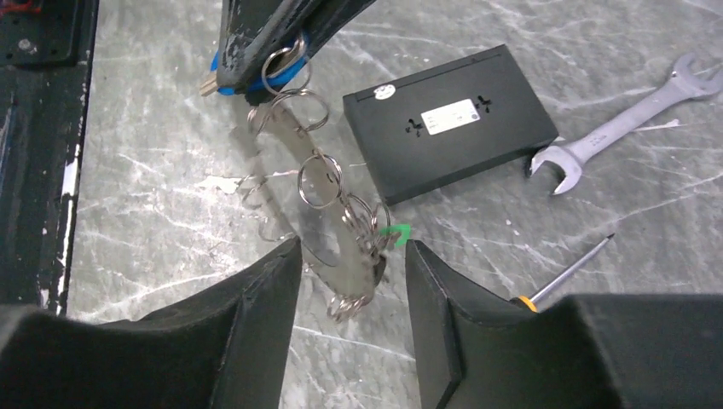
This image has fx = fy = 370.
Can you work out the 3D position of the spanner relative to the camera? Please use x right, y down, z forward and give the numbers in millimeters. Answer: (297, -109, 344)
